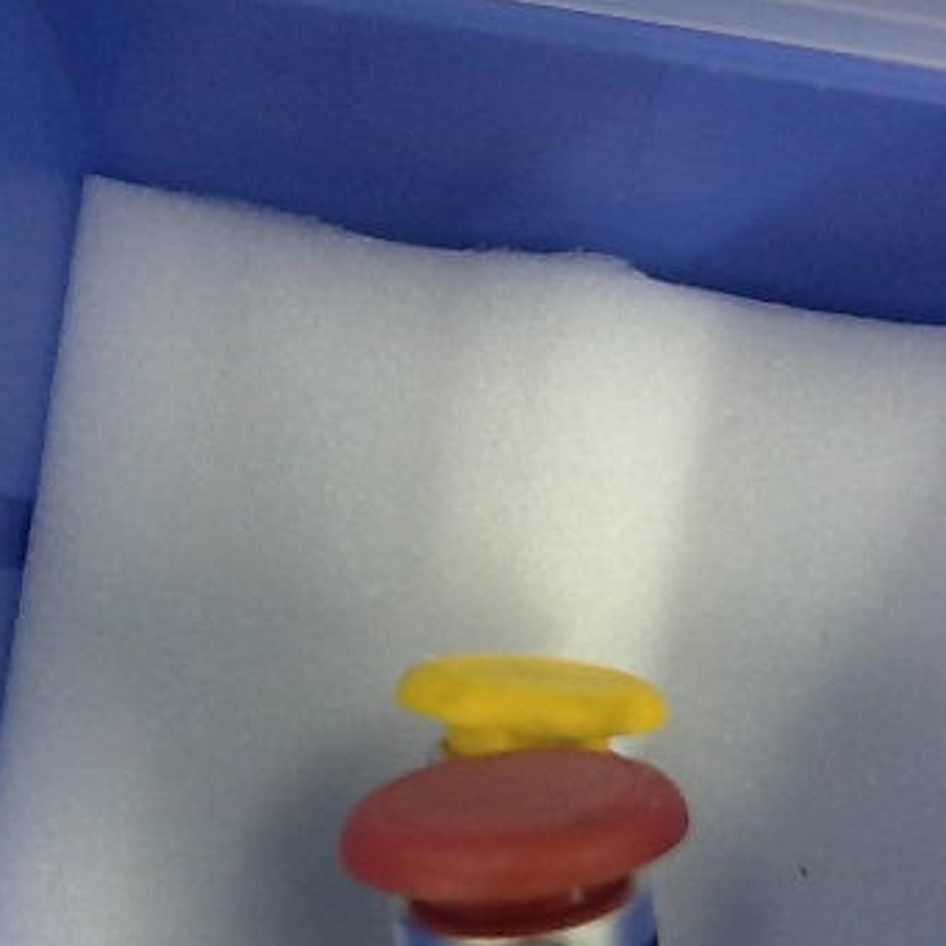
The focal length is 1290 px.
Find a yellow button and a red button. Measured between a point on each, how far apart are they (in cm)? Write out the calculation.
Yellow button: pixel (503, 706), depth ≈ 17.5 cm
Red button: pixel (497, 839), depth ≈ 14.3 cm
Difference across the image ≈ 1.2 cm
Depth difference = 17.5 - 14.3 = 3.2 cm
Distance = sqrt(difference across the image^2 + depth difference^2) = sqrt(1.2^2 + 3.2^2) = 3.4 cm
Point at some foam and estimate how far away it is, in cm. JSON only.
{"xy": [342, 459], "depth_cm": 20.9}
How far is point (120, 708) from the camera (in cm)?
20.9
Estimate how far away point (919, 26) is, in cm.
17.5
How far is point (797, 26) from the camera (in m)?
0.174
